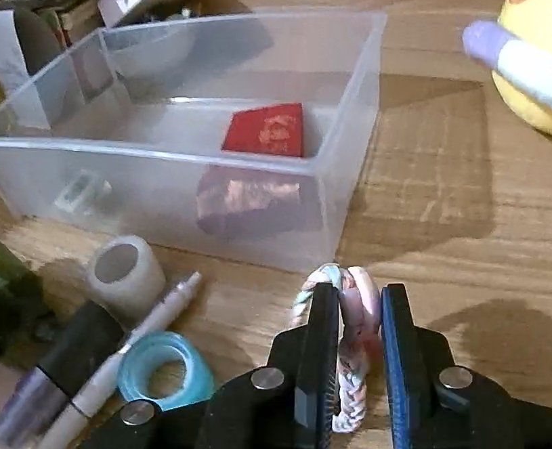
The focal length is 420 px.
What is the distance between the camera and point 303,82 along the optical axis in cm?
29.9

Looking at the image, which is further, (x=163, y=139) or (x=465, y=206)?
(x=163, y=139)

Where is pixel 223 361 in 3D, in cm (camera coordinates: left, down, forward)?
(2.6, 6.2, 18.3)

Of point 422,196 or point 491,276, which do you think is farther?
point 422,196

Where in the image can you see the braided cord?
(352,396)

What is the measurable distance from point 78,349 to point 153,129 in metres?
0.209

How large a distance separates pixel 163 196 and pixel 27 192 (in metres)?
0.132

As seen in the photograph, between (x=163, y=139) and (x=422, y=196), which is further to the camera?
(x=163, y=139)

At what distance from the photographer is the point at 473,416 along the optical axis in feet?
0.201

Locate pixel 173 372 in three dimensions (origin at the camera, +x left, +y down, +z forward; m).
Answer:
(0.050, 0.068, 0.183)

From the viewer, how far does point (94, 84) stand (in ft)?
1.112

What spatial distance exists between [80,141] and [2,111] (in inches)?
4.97

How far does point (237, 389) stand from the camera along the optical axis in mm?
75

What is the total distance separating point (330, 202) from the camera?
0.173 metres

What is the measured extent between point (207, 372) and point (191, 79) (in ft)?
0.814

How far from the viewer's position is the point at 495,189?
0.218 meters

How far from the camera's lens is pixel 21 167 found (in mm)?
229

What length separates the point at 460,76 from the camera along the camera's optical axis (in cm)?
30.9
